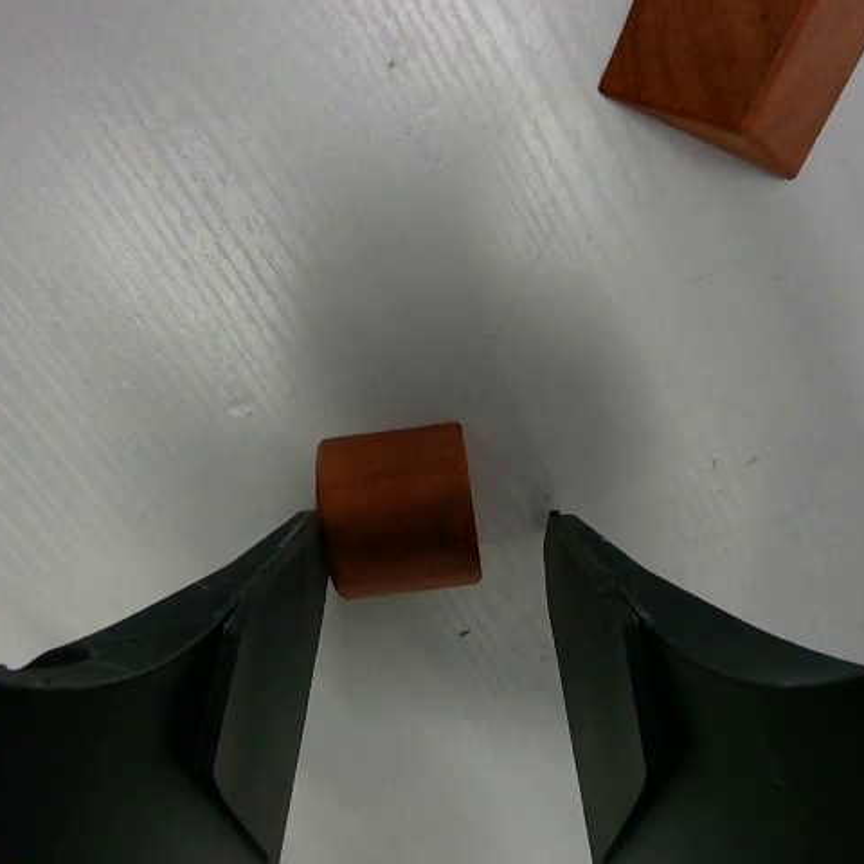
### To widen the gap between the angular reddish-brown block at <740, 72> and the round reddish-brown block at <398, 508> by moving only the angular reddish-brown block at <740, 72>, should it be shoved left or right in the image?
right

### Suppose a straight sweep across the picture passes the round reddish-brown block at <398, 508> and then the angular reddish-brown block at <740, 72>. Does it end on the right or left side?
right

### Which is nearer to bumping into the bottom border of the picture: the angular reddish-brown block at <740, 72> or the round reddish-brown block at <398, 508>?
the round reddish-brown block

